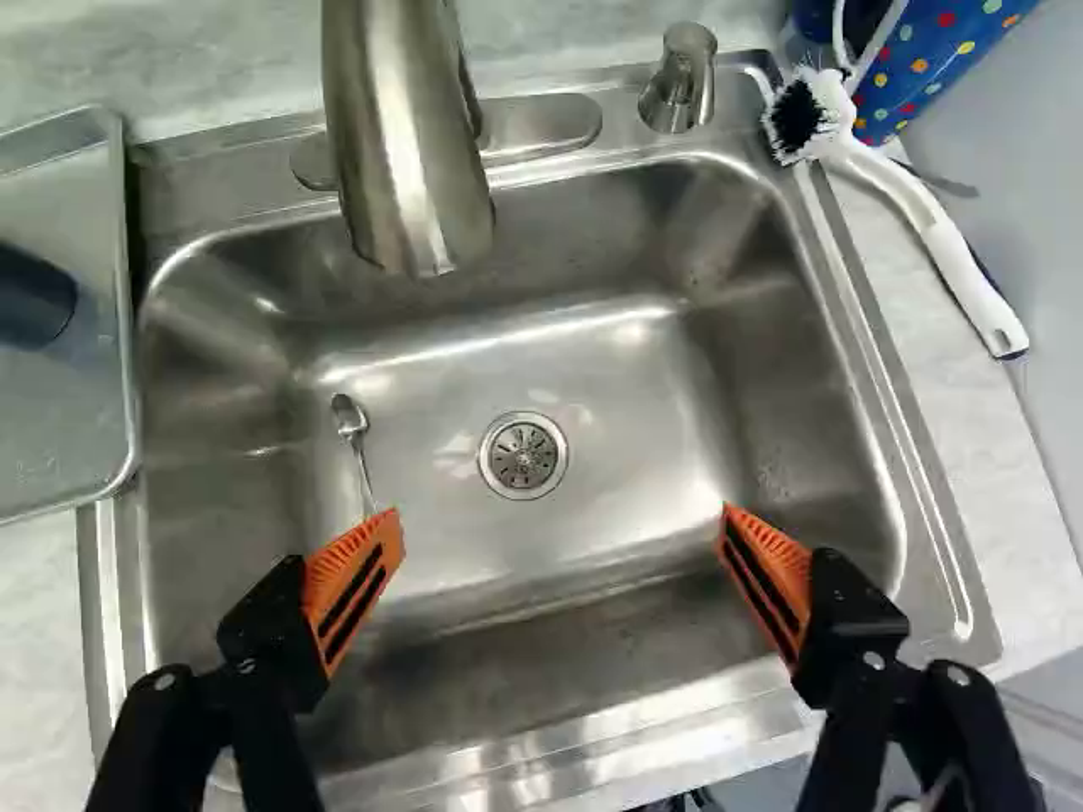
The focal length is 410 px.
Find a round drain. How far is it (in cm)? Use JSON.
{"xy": [525, 447], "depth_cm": 51.6}
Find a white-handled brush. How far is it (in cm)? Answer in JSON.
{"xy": [809, 117], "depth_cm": 31.8}
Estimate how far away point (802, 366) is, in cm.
36.2
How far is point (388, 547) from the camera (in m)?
0.171
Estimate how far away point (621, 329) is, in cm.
53.9
